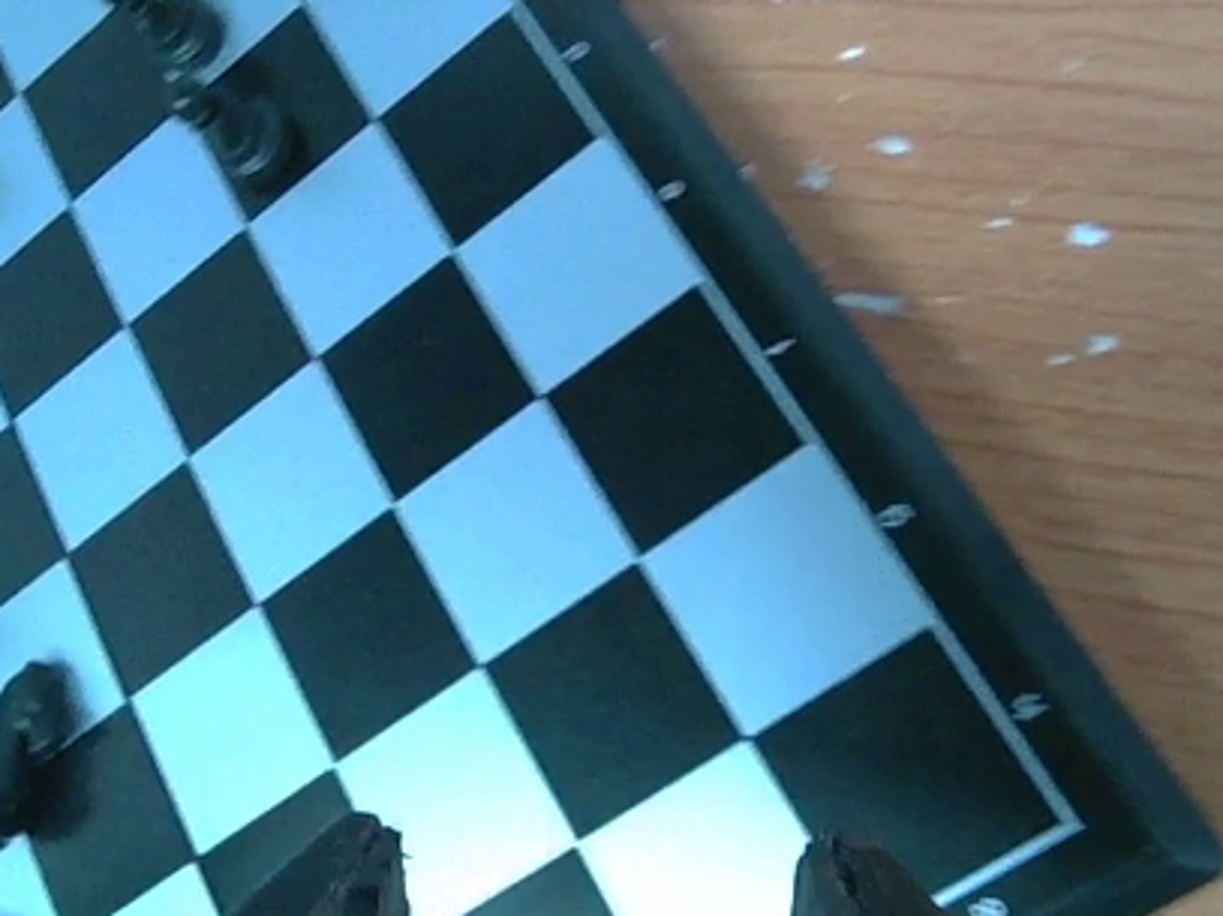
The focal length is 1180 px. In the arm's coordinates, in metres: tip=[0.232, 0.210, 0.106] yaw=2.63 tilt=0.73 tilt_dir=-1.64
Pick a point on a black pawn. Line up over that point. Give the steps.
Black pawn: pixel (178, 25)
Going straight down, the gripper lands at: (813, 778)
Offset right in the picture ≈ -0.113 m
Offset up in the picture ≈ 0.135 m
Picture right, in the arm's axes = (cos(yaw), sin(yaw)) = (cos(2.63), sin(2.63)) = (-0.872, 0.490)
Picture up, in the arm's axes = (-sin(yaw), cos(yaw)) = (-0.490, -0.872)
Move = offset right · picture right + offset up · picture up = -0.113 · (-0.872, 0.490) + 0.135 · (-0.490, -0.872) = (0.032, -0.173) m
New position = tip + move = (0.232, 0.210) + (0.032, -0.173) = (0.264, 0.037) m
Distance to move = √(0.032² + (-0.173)²) = 0.176 m
Lined up already (within 0.02 m)? 0.176 ≥ 0.02, so no
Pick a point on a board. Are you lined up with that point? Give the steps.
Board: pixel (458, 488)
Going straight down, the gripper lands at: (813, 778)
Offset right in the picture ≈ -0.057 m
Offset up in the picture ≈ 0.045 m
Picture right, in the arm's axes = (cos(yaw), sin(yaw)) = (cos(2.63), sin(2.63)) = (-0.872, 0.490)
Picture up, in the arm's axes = (-sin(yaw), cos(yaw)) = (-0.490, -0.872)
Move = offset right · picture right + offset up · picture up = -0.057 · (-0.872, 0.490) + 0.045 · (-0.490, -0.872) = (0.028, -0.067) m
New position = tip + move = (0.232, 0.210) + (0.028, -0.067) = (0.260, 0.143) m
Distance to move = √(0.028² + (-0.067)²) = 0.073 m
Lined up (within 0.02 m)? 0.073 ≥ 0.02, so no
